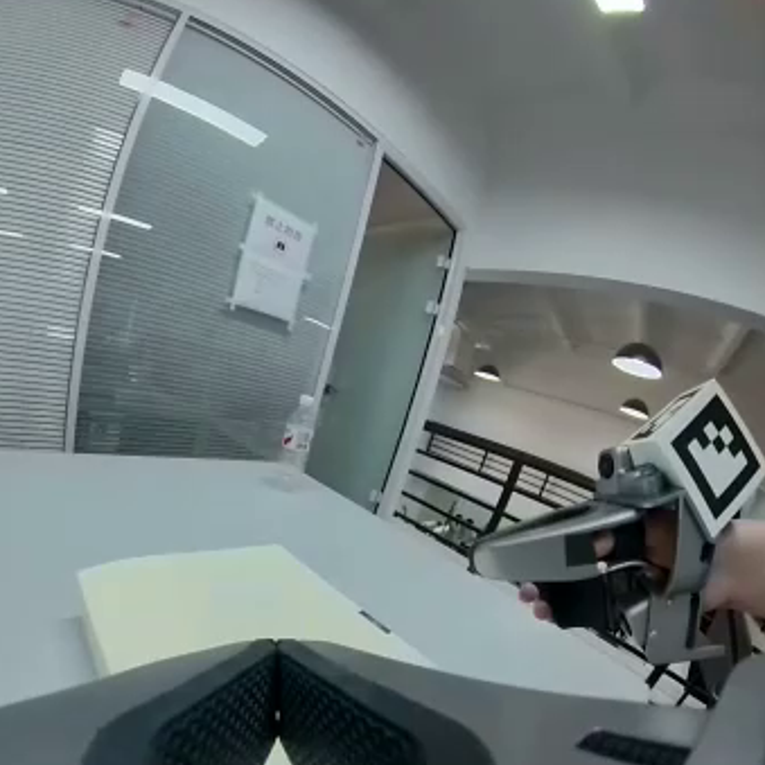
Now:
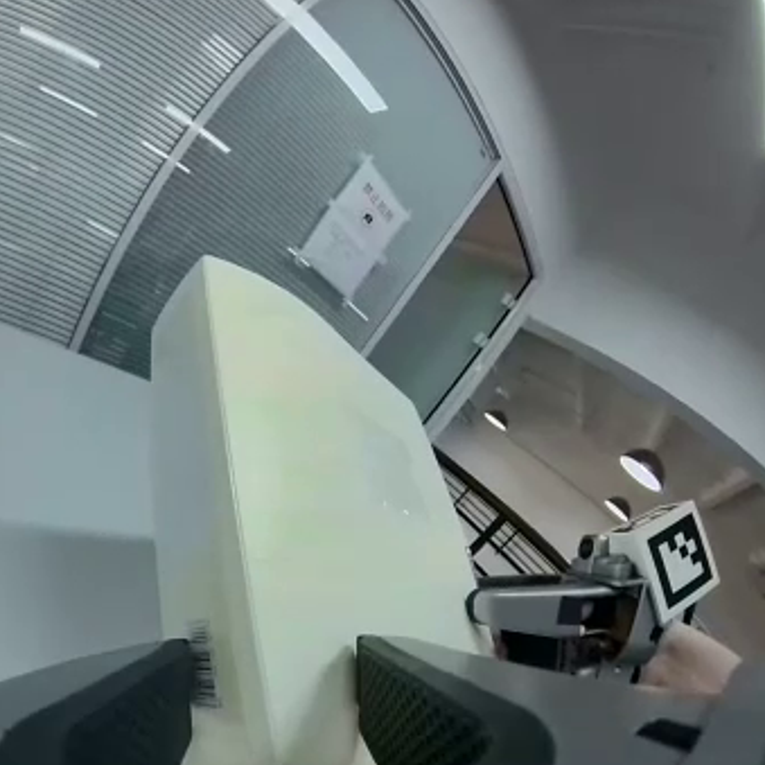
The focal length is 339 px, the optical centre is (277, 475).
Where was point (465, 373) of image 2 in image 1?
[431, 343]
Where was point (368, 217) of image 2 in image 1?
[281, 245]
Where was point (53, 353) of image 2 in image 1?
[50, 461]
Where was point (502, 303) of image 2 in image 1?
[438, 266]
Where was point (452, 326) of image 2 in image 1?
[401, 305]
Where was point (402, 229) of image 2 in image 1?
[315, 242]
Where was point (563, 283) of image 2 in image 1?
[486, 225]
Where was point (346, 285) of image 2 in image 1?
[285, 311]
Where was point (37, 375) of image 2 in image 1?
[39, 477]
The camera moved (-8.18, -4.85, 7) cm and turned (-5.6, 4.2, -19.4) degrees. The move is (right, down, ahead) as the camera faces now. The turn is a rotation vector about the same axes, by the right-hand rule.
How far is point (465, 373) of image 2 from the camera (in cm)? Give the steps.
In image 1: (431, 343)
Lens distortion: too large to triangulate
Depth ≈ 198.5 cm
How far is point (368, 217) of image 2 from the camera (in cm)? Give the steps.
In image 1: (281, 245)
Lens distortion: too large to triangulate
Depth ≈ 110.1 cm
